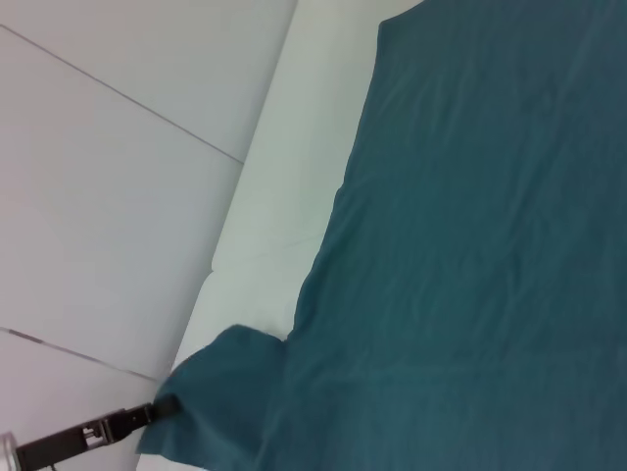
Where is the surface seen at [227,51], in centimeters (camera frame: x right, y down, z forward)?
(-15.6, -31.6, 101.5)

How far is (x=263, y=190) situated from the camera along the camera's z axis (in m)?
0.874

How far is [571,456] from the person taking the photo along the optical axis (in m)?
0.329

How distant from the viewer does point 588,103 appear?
0.427 m

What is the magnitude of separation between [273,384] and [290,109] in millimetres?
468

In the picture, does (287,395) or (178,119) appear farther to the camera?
(178,119)

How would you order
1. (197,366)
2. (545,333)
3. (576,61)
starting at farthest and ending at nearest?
(197,366), (576,61), (545,333)

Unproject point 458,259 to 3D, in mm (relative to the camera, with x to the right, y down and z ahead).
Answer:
(109, 17, 468)

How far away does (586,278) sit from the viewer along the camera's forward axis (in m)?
0.369

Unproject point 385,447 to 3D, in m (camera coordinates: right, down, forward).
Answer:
(0.049, 0.158, 0.447)

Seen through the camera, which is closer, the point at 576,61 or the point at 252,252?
the point at 576,61

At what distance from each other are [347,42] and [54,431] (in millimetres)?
667

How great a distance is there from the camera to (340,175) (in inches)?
27.26

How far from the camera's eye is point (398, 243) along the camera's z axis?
54.2 cm

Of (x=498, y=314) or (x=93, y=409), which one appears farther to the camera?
(x=93, y=409)

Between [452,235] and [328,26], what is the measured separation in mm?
564

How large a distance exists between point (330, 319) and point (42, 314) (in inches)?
17.92

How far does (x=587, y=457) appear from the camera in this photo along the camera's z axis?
32.2 centimetres

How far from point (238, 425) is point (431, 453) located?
0.259 m

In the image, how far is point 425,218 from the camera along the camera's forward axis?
0.525 meters

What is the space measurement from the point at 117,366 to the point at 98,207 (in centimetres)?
23.0

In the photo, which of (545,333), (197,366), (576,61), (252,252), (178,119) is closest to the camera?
(545,333)

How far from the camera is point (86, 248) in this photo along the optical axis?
2.780ft
